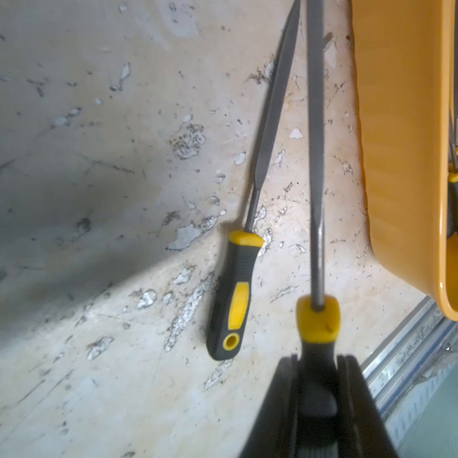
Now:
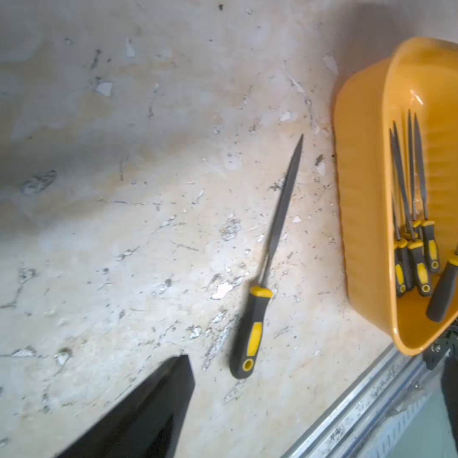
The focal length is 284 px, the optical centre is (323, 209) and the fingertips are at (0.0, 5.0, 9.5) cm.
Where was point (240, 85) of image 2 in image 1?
out of view
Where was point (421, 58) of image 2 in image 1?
out of view
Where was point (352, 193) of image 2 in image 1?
[381, 91]
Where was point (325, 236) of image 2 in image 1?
[338, 162]
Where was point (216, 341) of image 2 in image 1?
[182, 309]
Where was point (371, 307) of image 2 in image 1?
[404, 258]
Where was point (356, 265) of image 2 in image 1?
[384, 202]
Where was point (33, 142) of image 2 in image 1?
out of view
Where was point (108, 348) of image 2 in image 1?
out of view
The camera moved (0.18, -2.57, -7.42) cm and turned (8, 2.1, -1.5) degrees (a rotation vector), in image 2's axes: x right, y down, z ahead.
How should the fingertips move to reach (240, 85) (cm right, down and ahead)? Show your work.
Same point in image 1: out of view, so can't triangulate
Estimated depth ≈ 19.3 cm
Right of the camera ≈ -5.7 cm
Down from the camera ≈ -7.9 cm
Offset = (right, down, depth) - fingertips = (-5.7, -7.9, 19.3) - (0.0, 5.0, 9.5) = (-5.7, -12.9, 9.8) cm
Between the fingers? no
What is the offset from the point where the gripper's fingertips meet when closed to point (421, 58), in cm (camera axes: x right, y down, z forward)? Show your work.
Same point in image 1: out of view, so can't triangulate
Estimated depth ≈ 25.5 cm
Right of the camera ≈ 8.8 cm
Down from the camera ≈ -12.7 cm
Offset = (right, down, depth) - fingertips = (8.8, -12.7, 25.5) - (0.0, 5.0, 9.5) = (8.8, -17.7, 16.0) cm
Between the fingers? no
